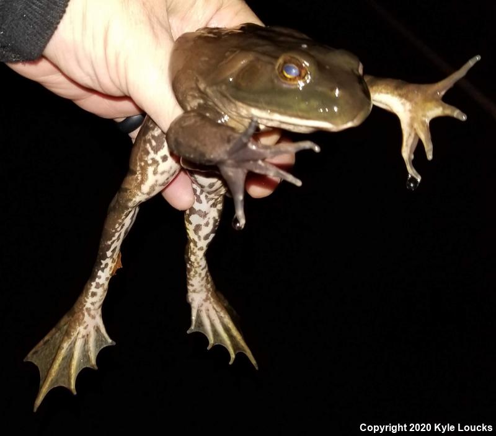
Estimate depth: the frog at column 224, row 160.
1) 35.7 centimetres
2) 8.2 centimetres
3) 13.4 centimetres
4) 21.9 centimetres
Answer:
1
